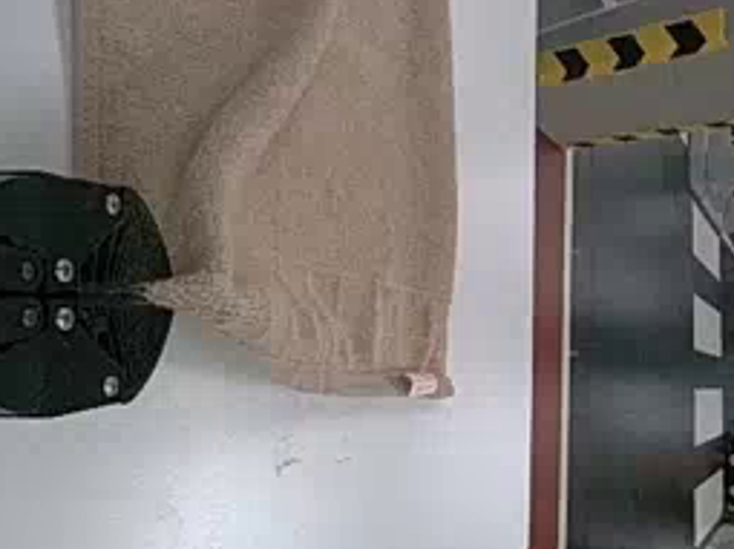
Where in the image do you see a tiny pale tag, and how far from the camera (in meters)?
(424, 383), 0.412 meters

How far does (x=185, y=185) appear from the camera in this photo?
26.6cm

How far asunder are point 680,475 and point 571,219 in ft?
11.143

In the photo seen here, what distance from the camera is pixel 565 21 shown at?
7.299 feet

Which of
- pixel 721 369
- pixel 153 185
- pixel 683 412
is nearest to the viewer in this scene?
pixel 153 185

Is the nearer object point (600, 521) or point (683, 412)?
point (600, 521)

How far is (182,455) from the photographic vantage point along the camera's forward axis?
0.272 meters

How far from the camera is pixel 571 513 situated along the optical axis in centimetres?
301.0

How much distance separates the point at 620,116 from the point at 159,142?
2.685 metres

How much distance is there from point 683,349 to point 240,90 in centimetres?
611.1

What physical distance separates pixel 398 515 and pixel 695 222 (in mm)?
6811

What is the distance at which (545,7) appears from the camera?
2.261 meters

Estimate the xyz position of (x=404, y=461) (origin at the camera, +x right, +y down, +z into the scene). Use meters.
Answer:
(0.025, 0.122, 0.403)

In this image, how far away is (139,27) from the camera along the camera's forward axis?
0.880ft

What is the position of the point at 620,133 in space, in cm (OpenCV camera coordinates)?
(113.7, -63.2, 278.2)

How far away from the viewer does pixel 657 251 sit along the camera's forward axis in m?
4.816

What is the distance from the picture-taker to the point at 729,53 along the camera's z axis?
2063 millimetres

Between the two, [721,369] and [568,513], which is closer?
[568,513]
